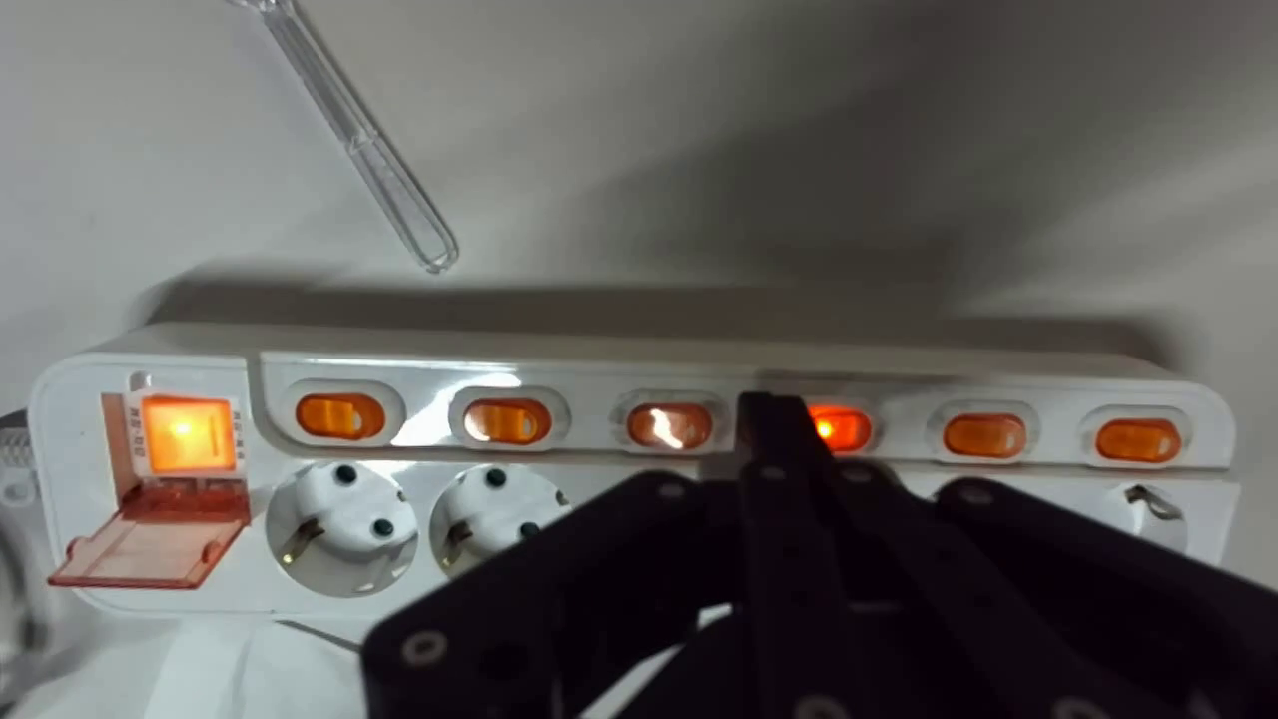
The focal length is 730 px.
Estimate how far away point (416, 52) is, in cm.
19.5
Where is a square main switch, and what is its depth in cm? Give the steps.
Pixel: (188, 434)
Edge pixels: (143, 436), (233, 434)
Size in the image = sqrt((233 - 143)^2 + (436 - 434)^2) = 90 px
Actual size ≈ 2.3 cm
Distance = focal length * actual size / size in the image = 730 * 2.3 / 90 = 18.7 cm
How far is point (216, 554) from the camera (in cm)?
17.5
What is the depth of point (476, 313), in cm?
21.6
